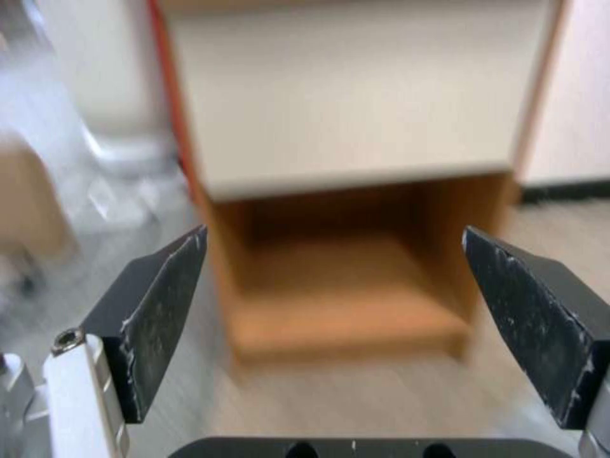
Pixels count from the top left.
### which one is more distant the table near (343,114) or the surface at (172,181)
Looks like the surface at (172,181).

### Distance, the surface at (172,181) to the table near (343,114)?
Around 80.7cm.

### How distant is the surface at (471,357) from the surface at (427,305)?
Estimated: 10.2cm.

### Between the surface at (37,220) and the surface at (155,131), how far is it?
~34.5cm

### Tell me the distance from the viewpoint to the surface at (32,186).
I'd say 68.0cm.

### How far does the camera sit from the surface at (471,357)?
52.1cm from the camera.

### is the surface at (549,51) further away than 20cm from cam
Yes

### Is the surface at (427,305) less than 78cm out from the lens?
Yes

